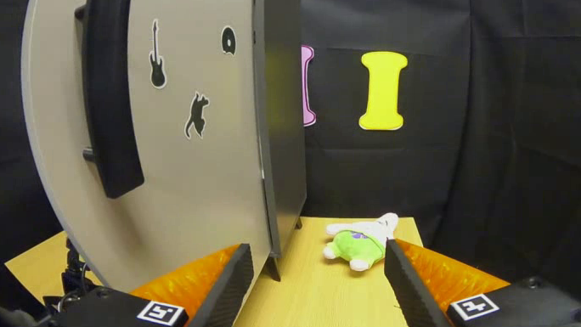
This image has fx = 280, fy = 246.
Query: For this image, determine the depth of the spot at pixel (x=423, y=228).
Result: 93.2 centimeters
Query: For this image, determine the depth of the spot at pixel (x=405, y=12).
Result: 64.6 centimeters
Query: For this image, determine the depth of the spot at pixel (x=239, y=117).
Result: 32.5 centimeters
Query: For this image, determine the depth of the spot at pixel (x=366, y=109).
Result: 78.8 centimeters
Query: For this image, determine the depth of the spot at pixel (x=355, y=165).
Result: 86.5 centimeters
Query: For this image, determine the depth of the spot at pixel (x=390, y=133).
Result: 80.6 centimeters
